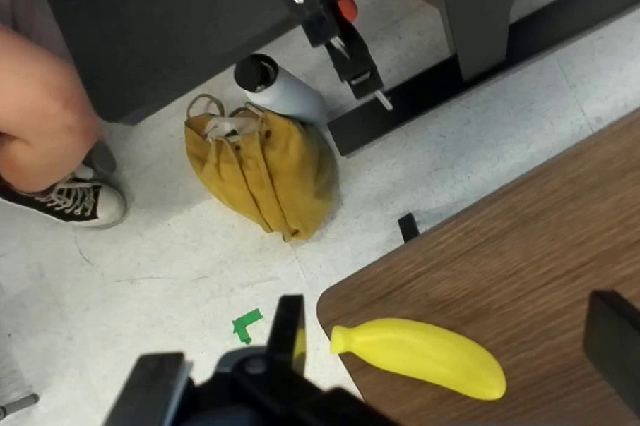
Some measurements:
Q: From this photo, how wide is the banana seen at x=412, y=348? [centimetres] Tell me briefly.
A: The real width of the banana seen at x=412, y=348 is roughly 3.1 cm.
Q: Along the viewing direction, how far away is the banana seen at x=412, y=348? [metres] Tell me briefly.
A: The banana seen at x=412, y=348 lies at roughly 0.288 m from the camera.
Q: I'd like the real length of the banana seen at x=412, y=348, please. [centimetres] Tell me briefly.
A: Judging from the image, the banana seen at x=412, y=348 is about 9.9 cm long.
